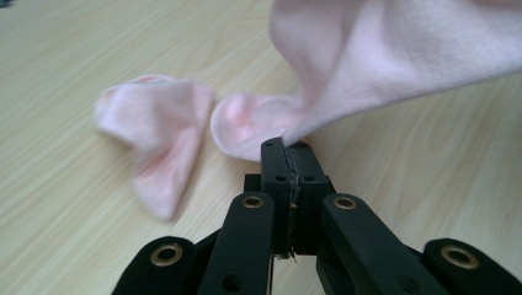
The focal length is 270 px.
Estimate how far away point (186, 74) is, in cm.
22.6
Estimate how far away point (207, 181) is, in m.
0.163
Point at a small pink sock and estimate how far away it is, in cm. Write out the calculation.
Pixel: (153, 110)
Endpoints: (98, 124), (195, 155)
Span in pixels = √((195 − 98)² + (155 − 124)²) = 102 px
True span ≈ 5.4 cm
Distance = focal length × true span ÷ span in pixels = 270 × 5.4 ÷ 102 = 14.3 cm
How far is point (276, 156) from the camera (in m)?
0.095
